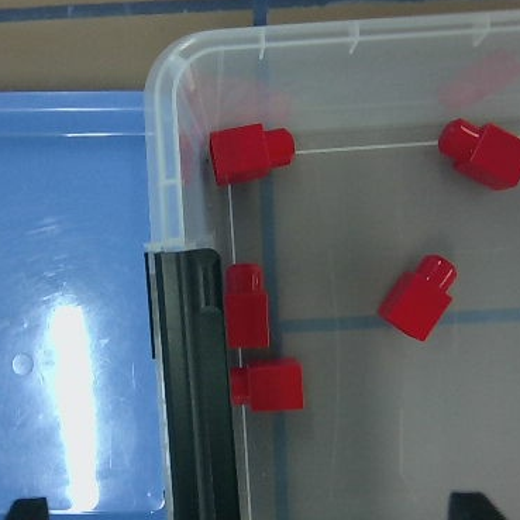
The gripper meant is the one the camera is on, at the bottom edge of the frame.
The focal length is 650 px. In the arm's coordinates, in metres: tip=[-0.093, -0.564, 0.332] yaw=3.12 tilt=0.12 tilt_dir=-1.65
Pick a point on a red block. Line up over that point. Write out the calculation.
Red block: pixel (417, 300)
Spot straight below the gripper: (221, 398)
Offset right in the picture ≈ 0.140 m
Offset up in the picture ≈ 0.040 m
Picture right, in the arm's axes = (cos(yaw), sin(yaw)) = (cos(3.12), sin(3.12)) = (-1.000, 0.022)
Picture up, in the arm's axes = (-sin(yaw), cos(yaw)) = (-0.022, -1.000)
Move = offset right · picture right + offset up · picture up = 0.140 · (-1.000, 0.022) + 0.040 · (-0.022, -1.000) = (-0.141, -0.037) m
Target = tip + move = (-0.093, -0.564) + (-0.141, -0.037) = (-0.234, -0.601) m
Distance to move = √((-0.141)² + (-0.037)²) = 0.146 m
Lined up before the move (within 0.02 m)? 0.146 ≥ 0.02, so no
